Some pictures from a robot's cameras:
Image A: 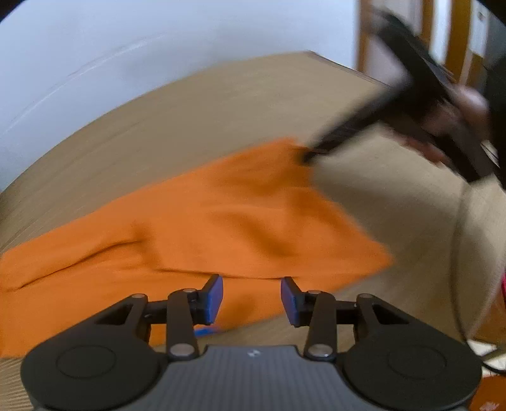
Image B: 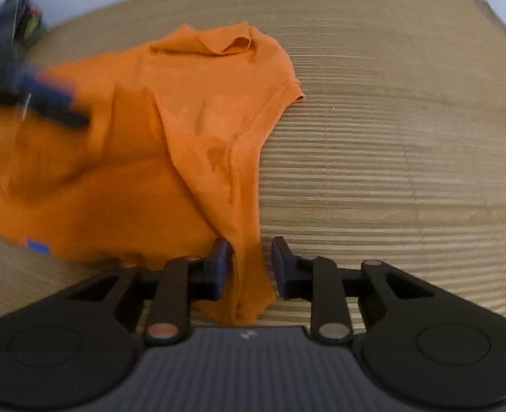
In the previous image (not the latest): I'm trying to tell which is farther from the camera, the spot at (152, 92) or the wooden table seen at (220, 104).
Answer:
the spot at (152, 92)
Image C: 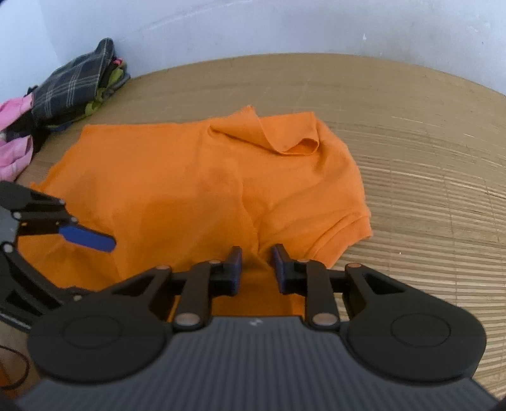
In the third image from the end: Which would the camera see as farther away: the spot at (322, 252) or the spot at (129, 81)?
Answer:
the spot at (129, 81)
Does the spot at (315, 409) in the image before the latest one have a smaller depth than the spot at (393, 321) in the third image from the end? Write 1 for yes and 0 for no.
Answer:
1
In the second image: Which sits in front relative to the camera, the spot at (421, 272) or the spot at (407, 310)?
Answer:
the spot at (407, 310)
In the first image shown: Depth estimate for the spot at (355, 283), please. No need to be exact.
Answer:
approximately 0.21 m
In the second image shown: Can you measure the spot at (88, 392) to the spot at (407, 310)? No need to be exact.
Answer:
approximately 0.07 m
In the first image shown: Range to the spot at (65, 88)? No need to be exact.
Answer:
approximately 0.40 m
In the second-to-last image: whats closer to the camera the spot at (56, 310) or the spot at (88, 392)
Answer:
the spot at (88, 392)
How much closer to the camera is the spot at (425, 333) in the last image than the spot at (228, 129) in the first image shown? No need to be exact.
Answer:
0.34 m
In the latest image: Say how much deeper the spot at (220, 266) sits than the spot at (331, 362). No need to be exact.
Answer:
approximately 0.06 m
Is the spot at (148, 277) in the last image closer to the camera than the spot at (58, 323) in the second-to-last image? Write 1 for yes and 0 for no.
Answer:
0
